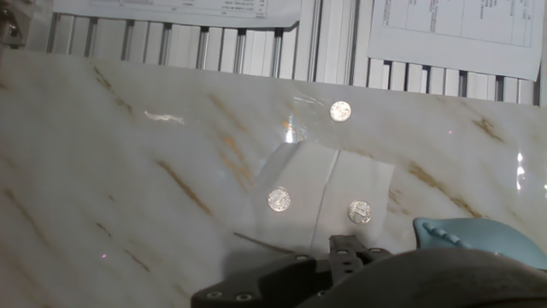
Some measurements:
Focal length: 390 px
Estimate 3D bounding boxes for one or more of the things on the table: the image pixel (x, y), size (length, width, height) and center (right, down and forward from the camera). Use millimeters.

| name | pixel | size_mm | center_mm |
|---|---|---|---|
| white paper piece | [321, 182] | [144, 112, 53] | [46, 50, 424] |

